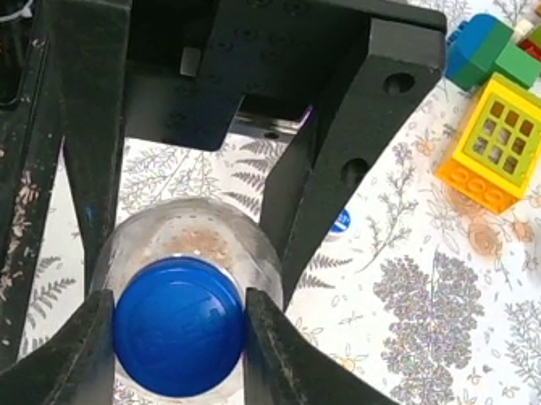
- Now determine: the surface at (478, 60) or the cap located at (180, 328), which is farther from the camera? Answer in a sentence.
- The surface at (478, 60), it's more distant.
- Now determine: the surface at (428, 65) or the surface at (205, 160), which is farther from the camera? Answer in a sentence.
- The surface at (205, 160), it's more distant.
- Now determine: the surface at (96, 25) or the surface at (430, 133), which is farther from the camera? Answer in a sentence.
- The surface at (430, 133), it's more distant.
